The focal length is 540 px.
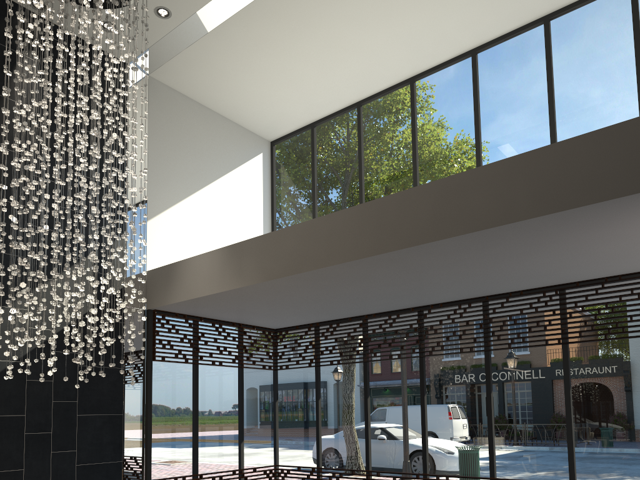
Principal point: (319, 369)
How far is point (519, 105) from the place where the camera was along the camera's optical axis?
632cm

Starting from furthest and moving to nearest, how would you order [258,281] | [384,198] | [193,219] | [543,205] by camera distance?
[193,219] → [258,281] → [384,198] → [543,205]

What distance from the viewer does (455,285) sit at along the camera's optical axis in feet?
19.2

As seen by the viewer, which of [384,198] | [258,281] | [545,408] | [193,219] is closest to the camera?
[384,198]

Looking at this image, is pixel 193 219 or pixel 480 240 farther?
pixel 193 219

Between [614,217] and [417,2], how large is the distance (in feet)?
12.3

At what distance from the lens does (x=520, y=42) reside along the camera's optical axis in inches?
250

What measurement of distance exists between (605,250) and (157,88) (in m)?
5.95

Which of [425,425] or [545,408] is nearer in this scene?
[545,408]

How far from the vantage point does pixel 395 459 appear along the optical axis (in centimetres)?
711

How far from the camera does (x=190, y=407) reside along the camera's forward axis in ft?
23.9

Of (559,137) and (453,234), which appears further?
(559,137)

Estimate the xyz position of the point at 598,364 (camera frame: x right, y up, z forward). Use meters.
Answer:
(2.91, 0.06, 5.64)

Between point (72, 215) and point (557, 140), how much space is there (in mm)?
5552

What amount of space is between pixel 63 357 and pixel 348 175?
463 cm

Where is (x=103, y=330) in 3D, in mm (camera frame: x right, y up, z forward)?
(-1991, 354, 4955)

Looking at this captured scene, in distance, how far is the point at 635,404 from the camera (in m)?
5.40

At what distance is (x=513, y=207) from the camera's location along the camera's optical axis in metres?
3.94

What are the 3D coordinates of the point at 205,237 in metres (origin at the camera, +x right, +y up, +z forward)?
(-1.63, 1.87, 7.67)

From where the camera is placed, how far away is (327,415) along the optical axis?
25.8 ft

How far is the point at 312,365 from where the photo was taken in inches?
319

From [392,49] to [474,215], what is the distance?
3.81 m

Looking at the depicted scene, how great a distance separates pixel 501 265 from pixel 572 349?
57.3 inches
